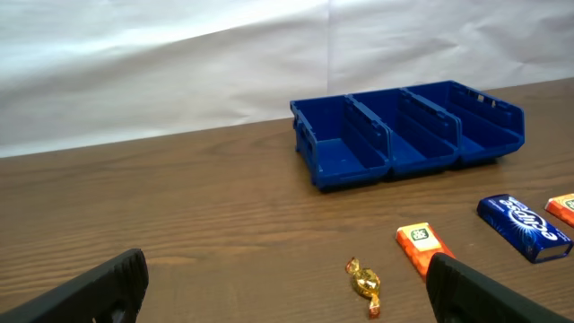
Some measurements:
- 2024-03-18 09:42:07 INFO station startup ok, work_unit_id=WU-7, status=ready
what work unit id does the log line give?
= the log line gives the work unit id as WU-7.
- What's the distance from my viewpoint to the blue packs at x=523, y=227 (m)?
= 0.288
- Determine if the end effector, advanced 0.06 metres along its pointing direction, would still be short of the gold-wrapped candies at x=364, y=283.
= yes
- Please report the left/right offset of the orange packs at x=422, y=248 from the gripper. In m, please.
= 0.132 to the right
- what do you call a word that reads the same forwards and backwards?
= a palindrome
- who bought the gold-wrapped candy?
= the photo can't tell me who bought it.
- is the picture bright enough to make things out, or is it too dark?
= it's bright enough, and the things on the table are easy to make out.
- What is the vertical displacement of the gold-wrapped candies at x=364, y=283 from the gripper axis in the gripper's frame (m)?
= 0.144 down
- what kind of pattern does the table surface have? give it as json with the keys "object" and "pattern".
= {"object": "table surface", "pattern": "wood grain"}
